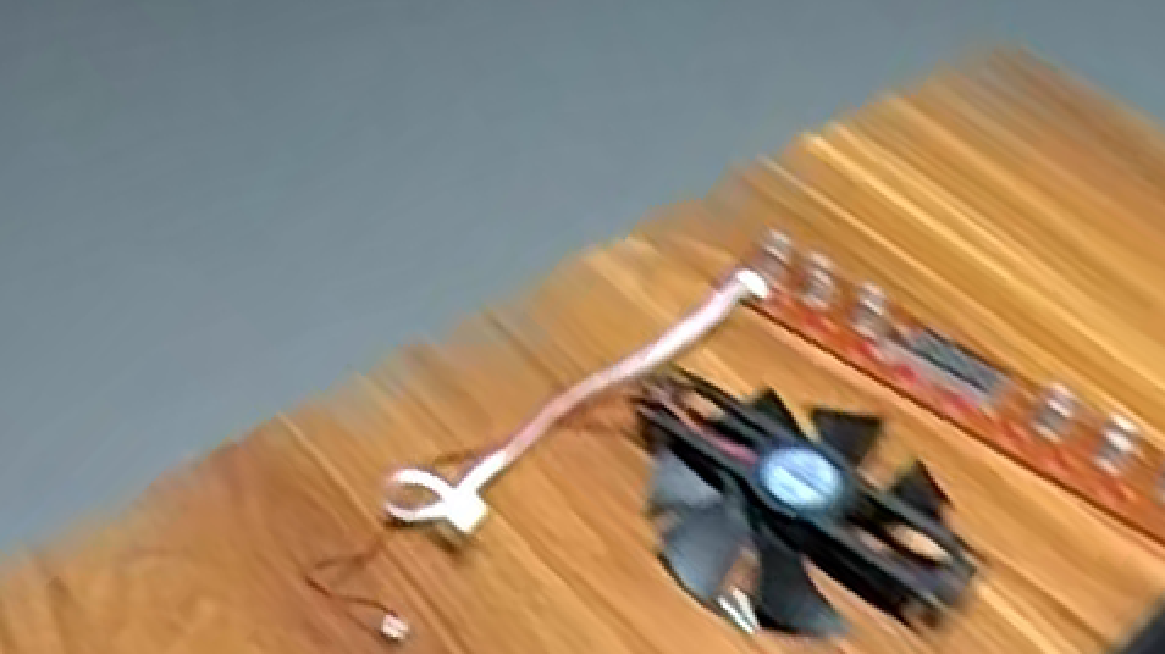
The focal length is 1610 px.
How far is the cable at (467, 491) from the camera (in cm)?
61.9
